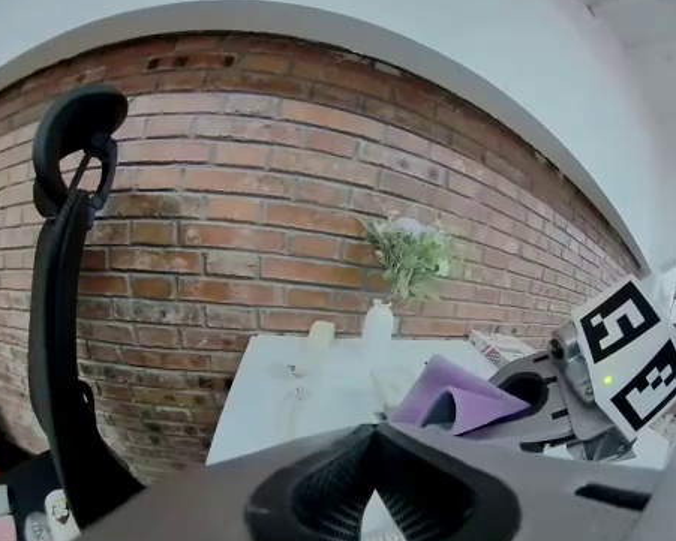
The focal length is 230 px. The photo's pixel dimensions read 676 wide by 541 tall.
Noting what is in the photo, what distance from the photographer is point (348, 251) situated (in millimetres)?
533

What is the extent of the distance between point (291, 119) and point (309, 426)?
1.905ft

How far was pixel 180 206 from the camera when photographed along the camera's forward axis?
17.73 inches

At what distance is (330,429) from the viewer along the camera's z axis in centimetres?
24.1

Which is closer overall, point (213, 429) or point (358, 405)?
point (358, 405)

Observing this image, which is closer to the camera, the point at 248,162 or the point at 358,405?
the point at 358,405

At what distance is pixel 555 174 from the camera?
2.114ft

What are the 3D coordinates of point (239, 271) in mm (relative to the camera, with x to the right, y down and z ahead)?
(-217, -1, 490)

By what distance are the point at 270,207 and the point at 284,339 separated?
0.292m

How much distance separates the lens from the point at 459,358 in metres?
0.493

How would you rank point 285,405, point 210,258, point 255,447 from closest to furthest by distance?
point 255,447 < point 285,405 < point 210,258

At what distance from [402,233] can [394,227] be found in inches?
0.79

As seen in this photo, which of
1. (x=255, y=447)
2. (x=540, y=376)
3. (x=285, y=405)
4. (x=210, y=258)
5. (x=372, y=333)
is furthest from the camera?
(x=210, y=258)

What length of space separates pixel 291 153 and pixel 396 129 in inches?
10.11

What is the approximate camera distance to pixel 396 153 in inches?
20.74

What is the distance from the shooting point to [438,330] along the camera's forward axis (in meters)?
0.613

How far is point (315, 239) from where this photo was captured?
51.5 centimetres

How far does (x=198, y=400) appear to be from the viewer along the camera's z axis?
0.498 metres

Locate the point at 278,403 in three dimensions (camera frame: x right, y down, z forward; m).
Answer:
(-0.090, 0.183, 0.281)

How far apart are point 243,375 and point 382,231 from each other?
1.169 ft

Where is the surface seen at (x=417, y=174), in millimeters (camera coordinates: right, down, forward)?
(192, -248, 543)

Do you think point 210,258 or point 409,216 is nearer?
point 210,258

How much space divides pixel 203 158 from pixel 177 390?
1.822 ft
